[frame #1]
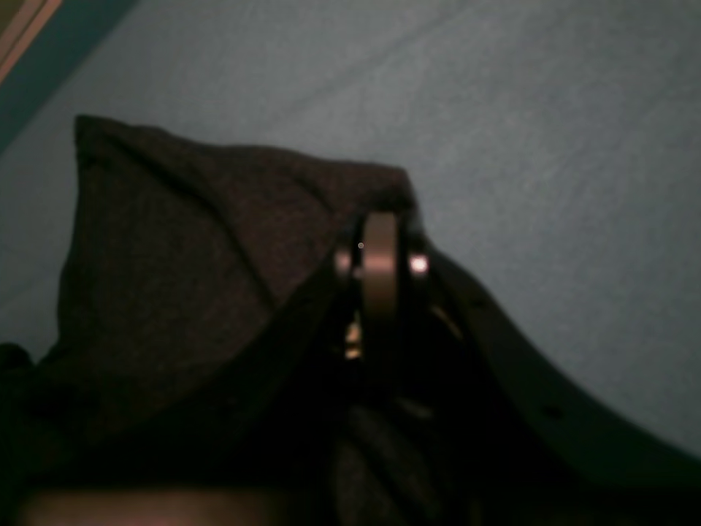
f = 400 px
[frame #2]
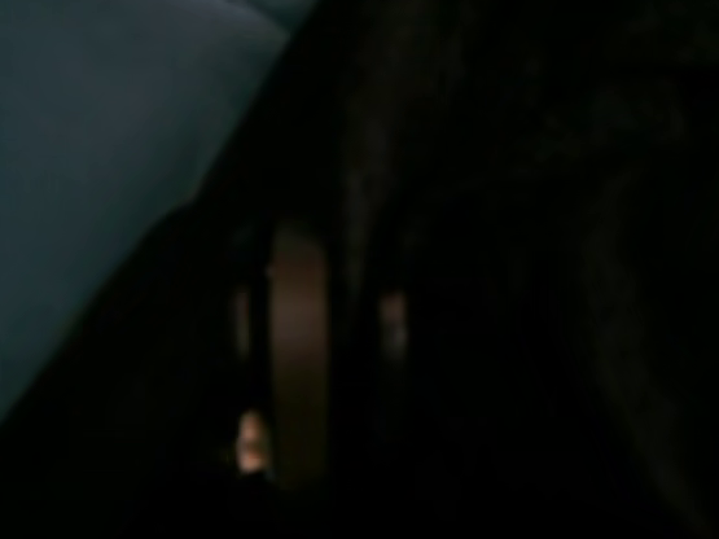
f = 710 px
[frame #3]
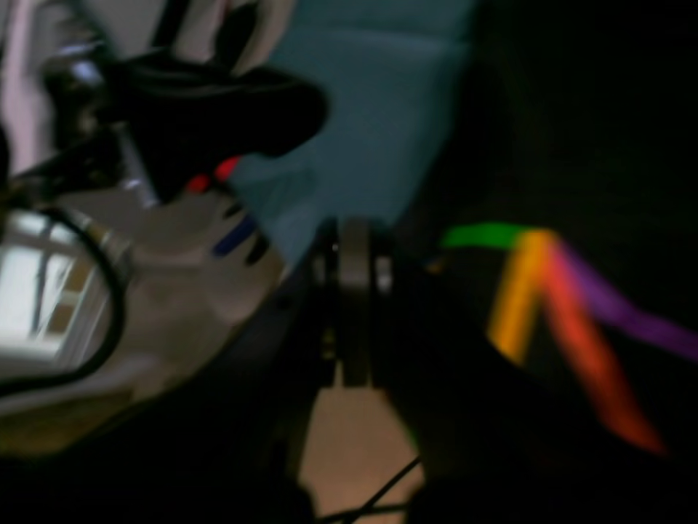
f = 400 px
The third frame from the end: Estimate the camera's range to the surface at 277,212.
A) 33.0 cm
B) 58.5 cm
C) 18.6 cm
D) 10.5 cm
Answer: C
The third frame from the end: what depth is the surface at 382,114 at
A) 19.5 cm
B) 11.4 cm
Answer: A
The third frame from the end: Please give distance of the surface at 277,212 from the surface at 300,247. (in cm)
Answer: 2.1 cm
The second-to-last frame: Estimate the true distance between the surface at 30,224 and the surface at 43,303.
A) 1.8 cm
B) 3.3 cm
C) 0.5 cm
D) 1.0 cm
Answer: B
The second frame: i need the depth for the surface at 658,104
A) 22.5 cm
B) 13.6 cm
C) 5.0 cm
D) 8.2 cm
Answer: B
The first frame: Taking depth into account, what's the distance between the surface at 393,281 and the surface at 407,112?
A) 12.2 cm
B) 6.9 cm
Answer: A
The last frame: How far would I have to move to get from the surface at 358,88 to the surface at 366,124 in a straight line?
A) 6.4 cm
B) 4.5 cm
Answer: B
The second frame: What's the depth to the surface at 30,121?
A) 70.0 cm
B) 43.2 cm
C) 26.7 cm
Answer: C
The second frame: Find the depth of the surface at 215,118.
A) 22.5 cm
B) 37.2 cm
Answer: A
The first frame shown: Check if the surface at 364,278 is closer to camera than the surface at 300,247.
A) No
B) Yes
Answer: B
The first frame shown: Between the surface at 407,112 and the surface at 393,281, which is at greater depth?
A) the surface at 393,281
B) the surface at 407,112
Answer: B
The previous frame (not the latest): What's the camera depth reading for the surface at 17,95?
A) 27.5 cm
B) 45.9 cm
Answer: A
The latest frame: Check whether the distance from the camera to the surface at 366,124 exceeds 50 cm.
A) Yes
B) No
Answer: B
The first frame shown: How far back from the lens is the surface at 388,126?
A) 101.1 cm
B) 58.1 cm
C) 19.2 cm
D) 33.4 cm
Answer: C
